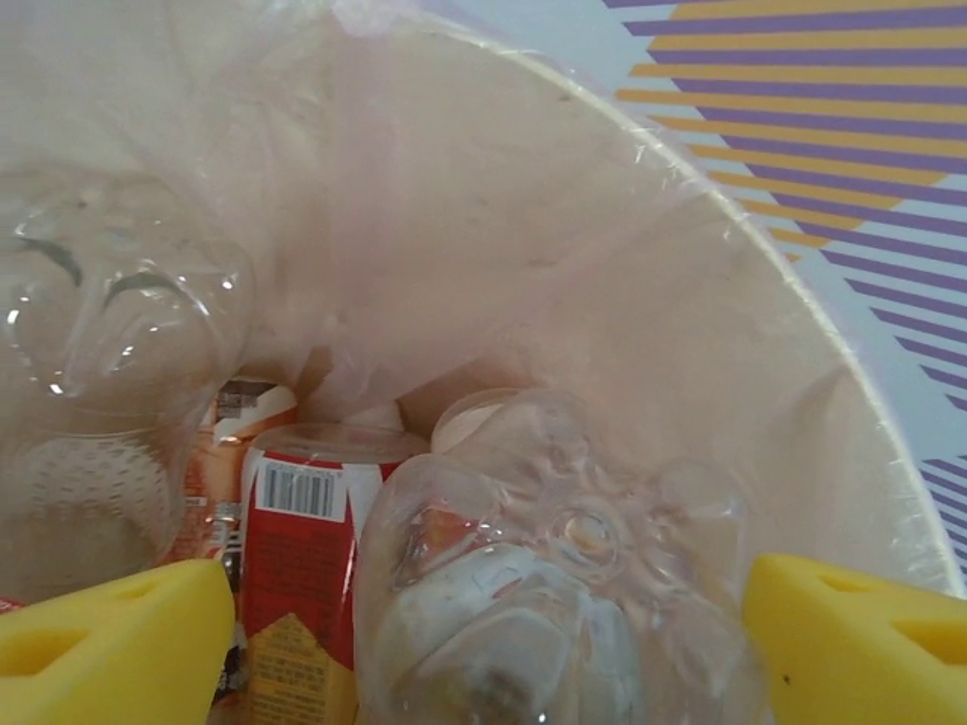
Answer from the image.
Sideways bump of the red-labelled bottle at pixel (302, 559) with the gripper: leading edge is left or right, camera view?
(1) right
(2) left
(2) left
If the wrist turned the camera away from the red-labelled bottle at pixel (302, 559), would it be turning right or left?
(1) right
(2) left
(1) right
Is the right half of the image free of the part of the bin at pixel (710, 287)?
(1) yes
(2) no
(2) no
